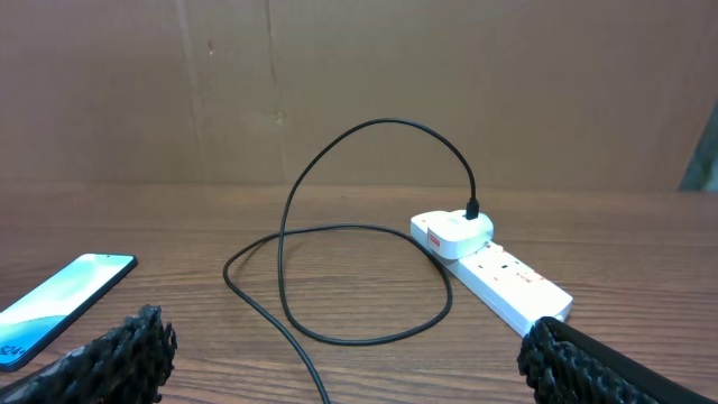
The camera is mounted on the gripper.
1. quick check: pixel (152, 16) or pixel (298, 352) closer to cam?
pixel (298, 352)
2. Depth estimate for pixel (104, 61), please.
~592mm
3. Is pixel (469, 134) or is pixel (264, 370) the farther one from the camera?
pixel (469, 134)
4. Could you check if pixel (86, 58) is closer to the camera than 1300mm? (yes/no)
yes
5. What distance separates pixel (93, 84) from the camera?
~610mm
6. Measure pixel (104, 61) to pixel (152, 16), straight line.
~117mm
